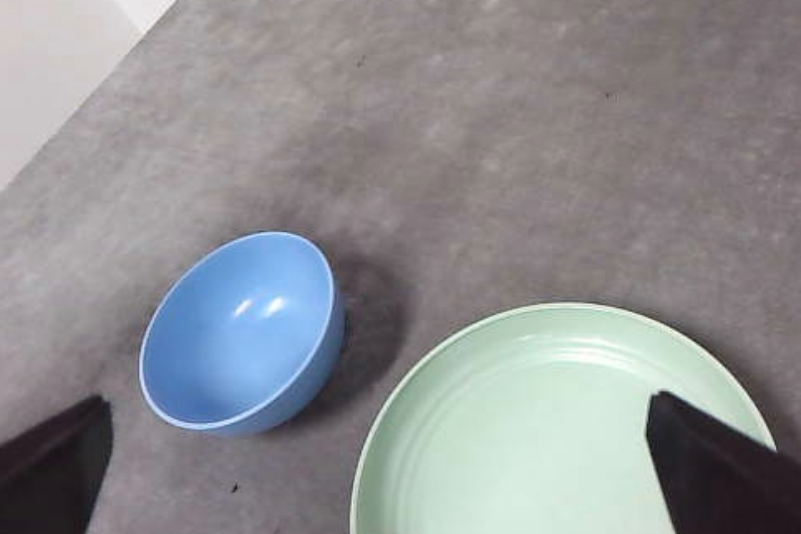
the blue bowl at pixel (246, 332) sideways distance from gripper ... left: 0.091 m
the green plate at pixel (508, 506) horizontal offset from tool tip ... right: 0.063 m
the green plate approach depth from the jaw tips ... 0.192 m
approach-axis distance from the gripper tips to the blue bowl ... 0.348 m
